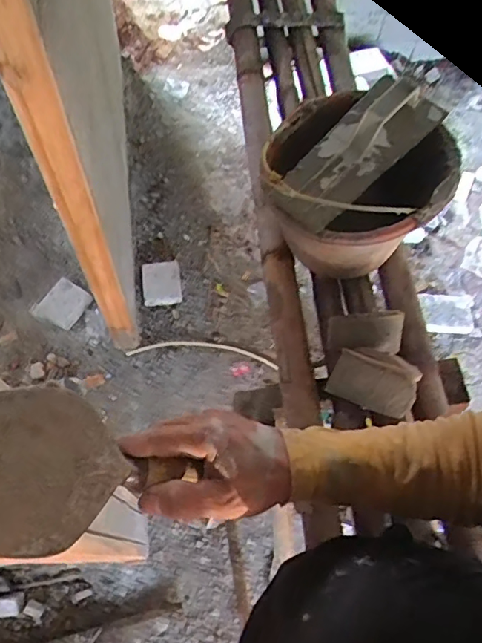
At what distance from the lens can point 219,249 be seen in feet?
9.031

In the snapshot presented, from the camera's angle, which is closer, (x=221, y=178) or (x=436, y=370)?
(x=436, y=370)

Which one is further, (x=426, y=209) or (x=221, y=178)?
(x=221, y=178)

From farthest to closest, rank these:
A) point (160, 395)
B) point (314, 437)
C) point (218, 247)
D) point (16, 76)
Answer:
point (218, 247)
point (160, 395)
point (16, 76)
point (314, 437)

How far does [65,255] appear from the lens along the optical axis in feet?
8.611

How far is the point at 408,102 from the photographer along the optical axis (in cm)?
72.9

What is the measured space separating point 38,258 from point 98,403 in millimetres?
886

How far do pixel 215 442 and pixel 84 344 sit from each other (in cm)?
233.4

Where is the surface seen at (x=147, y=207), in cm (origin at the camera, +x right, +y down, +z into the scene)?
(-52.1, -63.3, 287.5)

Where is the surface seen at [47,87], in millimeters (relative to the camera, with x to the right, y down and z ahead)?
(-455, -549, 1219)

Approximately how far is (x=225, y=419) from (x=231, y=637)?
2.136 m

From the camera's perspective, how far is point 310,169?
71.8 centimetres

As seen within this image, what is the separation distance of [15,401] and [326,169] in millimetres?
549

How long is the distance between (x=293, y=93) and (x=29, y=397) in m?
1.007

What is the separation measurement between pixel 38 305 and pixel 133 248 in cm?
53.6

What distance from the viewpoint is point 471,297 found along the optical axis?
8.878 feet

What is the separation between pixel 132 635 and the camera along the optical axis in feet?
6.622

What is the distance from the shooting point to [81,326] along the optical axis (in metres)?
2.554

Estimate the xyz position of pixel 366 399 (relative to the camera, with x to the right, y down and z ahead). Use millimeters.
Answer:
(182, 113, 749)

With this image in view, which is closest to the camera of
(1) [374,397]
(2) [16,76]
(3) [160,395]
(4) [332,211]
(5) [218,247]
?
(4) [332,211]

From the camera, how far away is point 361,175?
712 mm

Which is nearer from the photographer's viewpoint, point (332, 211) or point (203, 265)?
point (332, 211)

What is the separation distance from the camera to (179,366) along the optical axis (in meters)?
2.521
